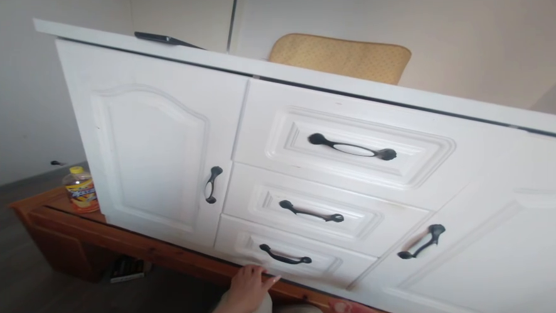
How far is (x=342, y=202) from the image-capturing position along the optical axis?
1.302ft

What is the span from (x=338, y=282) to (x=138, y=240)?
25.73 inches

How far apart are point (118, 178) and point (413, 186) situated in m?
0.691

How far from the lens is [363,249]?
1.479ft

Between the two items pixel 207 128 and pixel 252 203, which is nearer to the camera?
pixel 207 128

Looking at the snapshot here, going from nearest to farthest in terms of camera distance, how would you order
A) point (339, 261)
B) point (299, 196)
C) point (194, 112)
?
1. point (194, 112)
2. point (299, 196)
3. point (339, 261)

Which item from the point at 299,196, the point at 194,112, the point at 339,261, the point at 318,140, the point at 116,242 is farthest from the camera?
the point at 116,242

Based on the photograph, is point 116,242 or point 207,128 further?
point 116,242

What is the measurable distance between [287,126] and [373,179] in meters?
0.195

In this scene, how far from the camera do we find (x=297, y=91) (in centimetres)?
30.6

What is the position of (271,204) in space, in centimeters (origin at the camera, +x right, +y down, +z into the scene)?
(-1.6, 14.6, 43.8)

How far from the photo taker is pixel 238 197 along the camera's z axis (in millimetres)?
451

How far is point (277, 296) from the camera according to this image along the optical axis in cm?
56.6

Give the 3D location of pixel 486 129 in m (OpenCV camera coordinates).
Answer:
(0.297, -0.051, 0.296)

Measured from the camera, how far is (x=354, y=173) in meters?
0.353

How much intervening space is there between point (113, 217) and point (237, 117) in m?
0.655

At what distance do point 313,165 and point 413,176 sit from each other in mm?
165

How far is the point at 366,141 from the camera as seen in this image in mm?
321

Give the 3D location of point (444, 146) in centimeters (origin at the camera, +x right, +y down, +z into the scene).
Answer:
(24.8, -2.0, 30.5)

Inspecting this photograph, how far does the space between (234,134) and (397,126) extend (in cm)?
27.3

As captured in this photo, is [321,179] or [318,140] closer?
[318,140]

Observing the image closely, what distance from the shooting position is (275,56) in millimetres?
1456

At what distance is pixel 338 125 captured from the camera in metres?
0.319
